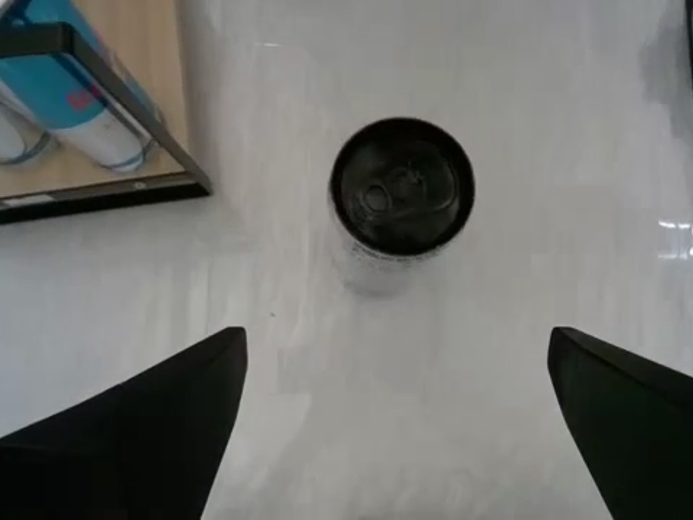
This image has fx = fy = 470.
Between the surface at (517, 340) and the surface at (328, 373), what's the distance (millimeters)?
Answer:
131
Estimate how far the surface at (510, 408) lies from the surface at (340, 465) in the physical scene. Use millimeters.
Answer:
119
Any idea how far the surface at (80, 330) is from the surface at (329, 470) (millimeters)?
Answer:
190
